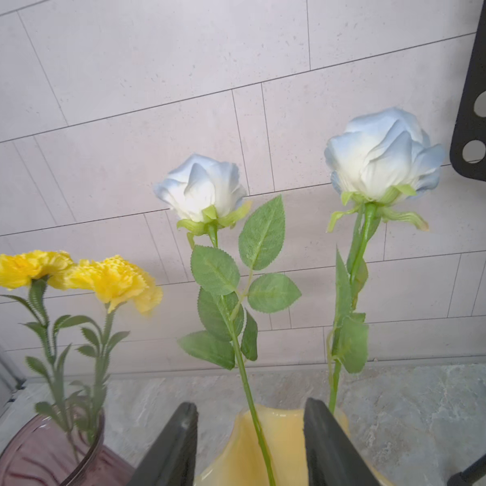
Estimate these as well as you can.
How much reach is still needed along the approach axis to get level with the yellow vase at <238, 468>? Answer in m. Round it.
0.06

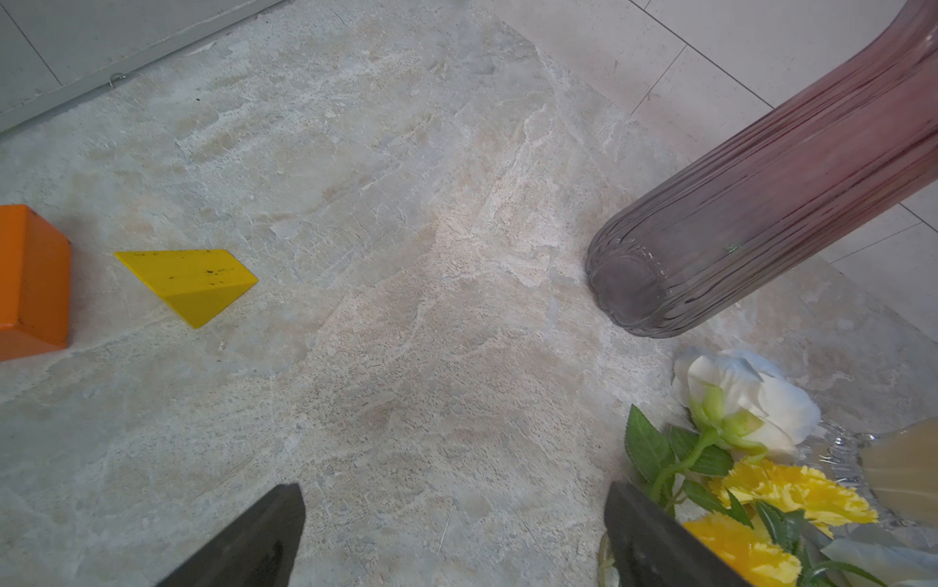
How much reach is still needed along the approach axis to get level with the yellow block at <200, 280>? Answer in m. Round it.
0.09

